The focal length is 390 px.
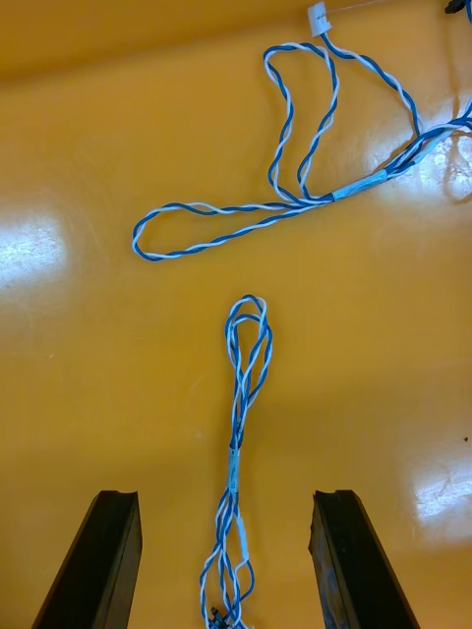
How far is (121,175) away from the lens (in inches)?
5.53

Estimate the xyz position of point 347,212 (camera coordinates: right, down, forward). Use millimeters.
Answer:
(45, -38, 144)

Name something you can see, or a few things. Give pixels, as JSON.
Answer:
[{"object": "twisted blue-and-white cable", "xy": [246, 373]}]

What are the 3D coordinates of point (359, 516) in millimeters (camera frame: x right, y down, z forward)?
(31, 48, 92)

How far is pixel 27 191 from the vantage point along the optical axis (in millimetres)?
141

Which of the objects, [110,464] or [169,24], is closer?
[169,24]

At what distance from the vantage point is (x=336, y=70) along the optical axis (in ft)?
0.44

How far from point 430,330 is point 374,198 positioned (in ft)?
0.18

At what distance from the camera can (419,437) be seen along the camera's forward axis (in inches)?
6.28

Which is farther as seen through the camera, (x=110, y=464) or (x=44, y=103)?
(x=110, y=464)

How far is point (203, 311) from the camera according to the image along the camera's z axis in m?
0.15

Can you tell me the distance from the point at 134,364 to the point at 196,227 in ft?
0.19

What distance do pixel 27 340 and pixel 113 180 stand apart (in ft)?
0.23

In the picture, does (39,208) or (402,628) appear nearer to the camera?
(402,628)

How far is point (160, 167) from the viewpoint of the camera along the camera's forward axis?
0.14 m

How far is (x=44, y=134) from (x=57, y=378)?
0.300 feet

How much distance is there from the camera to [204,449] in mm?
159

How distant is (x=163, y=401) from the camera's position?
15.5 cm
